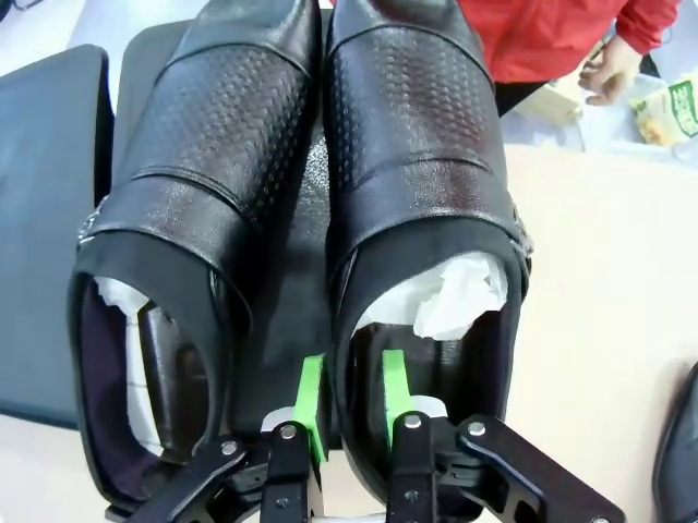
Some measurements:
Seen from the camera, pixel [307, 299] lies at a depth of 0.209 m.
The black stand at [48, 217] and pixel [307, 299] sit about 0.172 m from each other.
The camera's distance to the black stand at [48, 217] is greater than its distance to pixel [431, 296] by 0.055 m.
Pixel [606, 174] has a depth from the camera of 0.313 m.
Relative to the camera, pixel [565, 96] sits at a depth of 1.099 m.
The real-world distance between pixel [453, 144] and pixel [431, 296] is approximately 0.055 m.
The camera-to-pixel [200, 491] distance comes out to 0.080 m.
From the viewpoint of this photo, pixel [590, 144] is 1.281 m away.
